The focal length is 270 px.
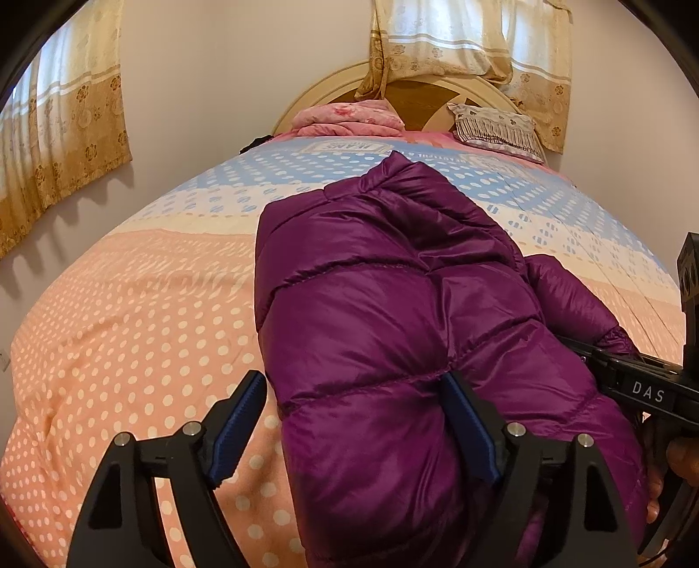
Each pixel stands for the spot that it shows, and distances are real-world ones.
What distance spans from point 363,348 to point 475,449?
0.06m

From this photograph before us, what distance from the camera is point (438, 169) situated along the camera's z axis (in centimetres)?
65.2

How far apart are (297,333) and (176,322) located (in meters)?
0.18

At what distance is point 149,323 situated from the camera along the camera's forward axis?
21.5 cm

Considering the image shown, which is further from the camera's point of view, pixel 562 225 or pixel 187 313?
pixel 562 225

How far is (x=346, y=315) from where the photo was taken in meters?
0.11

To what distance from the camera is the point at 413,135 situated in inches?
49.24

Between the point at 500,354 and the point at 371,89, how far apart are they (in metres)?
1.77

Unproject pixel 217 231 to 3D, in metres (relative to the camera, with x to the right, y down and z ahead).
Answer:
(-0.202, -0.104, 0.364)

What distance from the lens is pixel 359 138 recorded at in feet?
3.49

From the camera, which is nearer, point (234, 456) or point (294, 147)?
point (234, 456)

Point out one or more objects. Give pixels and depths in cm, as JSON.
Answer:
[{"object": "headboard", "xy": [428, 91], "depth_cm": 125.7}, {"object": "pink folded blanket", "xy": [349, 118], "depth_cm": 112.0}, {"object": "purple puffer jacket", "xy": [393, 306], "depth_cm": 11.1}, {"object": "grey patterned pillow", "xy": [493, 129], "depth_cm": 115.5}]

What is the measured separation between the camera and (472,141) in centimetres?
117.1

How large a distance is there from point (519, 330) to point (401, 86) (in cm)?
179.4

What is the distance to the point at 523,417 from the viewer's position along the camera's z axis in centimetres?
8.3

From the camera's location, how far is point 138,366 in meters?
0.18

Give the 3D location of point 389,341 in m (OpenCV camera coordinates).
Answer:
(0.014, 0.015, 0.101)

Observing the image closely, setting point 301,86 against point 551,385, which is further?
point 301,86
